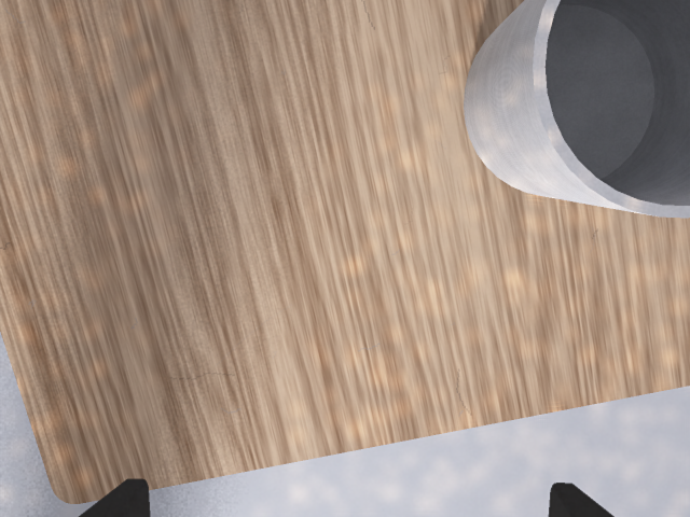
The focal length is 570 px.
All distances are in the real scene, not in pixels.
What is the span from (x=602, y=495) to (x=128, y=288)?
0.23m

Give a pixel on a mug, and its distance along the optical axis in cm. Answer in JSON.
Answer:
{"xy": [594, 102], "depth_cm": 22.2}

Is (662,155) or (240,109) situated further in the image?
(240,109)

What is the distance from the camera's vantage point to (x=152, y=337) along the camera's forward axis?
247 millimetres

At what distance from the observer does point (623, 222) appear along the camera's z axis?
0.767 feet

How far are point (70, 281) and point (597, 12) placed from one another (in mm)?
238

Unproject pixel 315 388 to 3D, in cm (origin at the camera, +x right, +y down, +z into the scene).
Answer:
(-1.3, 5.6, 24.9)

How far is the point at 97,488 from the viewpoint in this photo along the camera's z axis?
0.851 ft

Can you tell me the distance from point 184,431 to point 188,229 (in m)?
0.09

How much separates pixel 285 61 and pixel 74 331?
145mm

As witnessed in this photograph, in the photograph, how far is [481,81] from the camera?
0.640ft

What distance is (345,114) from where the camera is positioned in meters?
0.23

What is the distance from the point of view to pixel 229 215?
0.779 feet

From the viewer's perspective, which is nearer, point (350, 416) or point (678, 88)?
point (678, 88)

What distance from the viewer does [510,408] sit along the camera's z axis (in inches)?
9.76

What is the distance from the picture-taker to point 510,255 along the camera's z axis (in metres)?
0.24

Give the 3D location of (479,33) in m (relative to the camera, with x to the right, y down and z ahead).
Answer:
(0.052, -0.088, 0.223)
